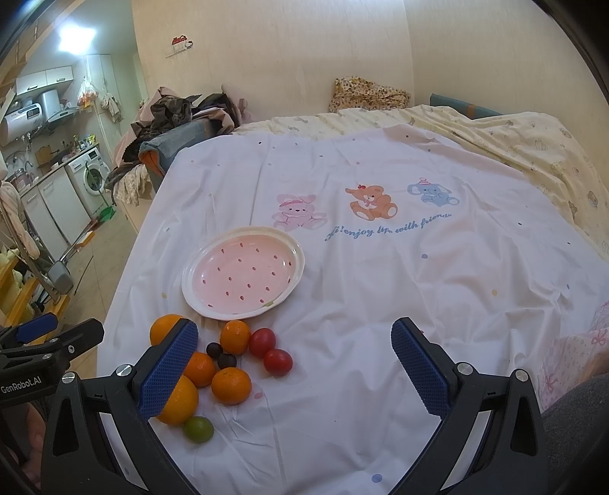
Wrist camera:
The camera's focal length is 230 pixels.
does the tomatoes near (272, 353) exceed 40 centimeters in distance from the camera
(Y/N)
N
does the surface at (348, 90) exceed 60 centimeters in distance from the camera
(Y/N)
Y
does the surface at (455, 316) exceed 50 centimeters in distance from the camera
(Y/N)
N
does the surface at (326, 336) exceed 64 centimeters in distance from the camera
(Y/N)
N
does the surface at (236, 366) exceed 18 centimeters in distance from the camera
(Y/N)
Y
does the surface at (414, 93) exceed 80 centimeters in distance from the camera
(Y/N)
Y
